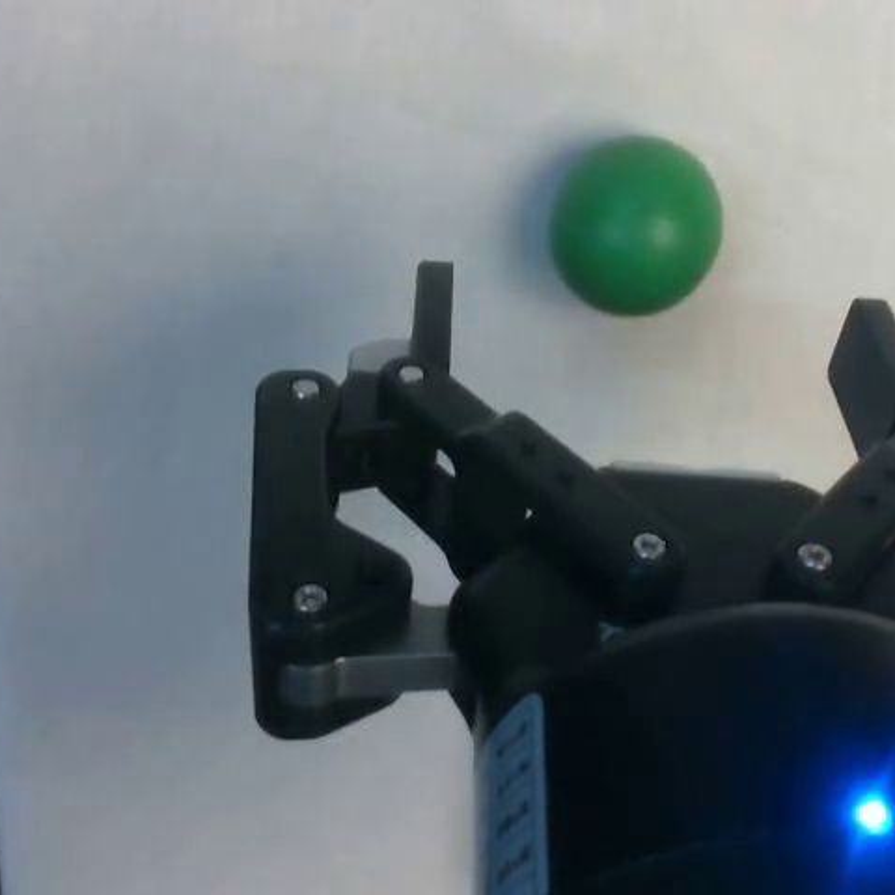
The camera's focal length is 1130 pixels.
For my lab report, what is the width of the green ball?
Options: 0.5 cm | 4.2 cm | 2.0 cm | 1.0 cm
4.2 cm

